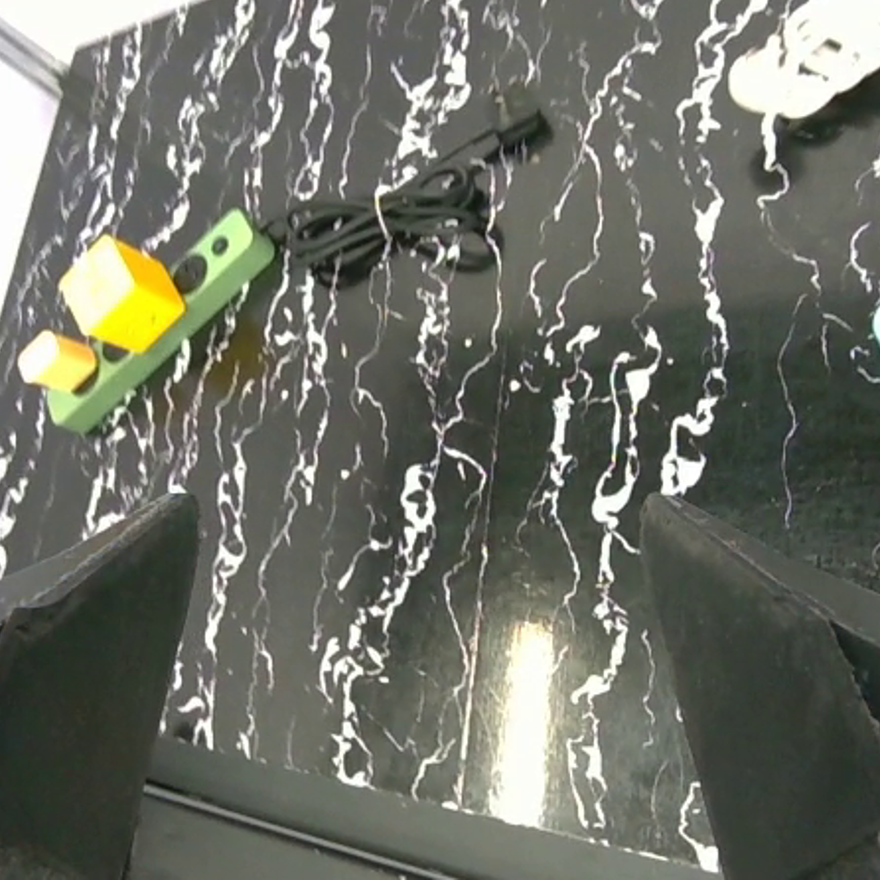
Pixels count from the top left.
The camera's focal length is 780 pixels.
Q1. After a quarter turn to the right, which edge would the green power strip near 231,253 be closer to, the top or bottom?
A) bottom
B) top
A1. B)

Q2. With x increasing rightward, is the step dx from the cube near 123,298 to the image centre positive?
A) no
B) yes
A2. B)

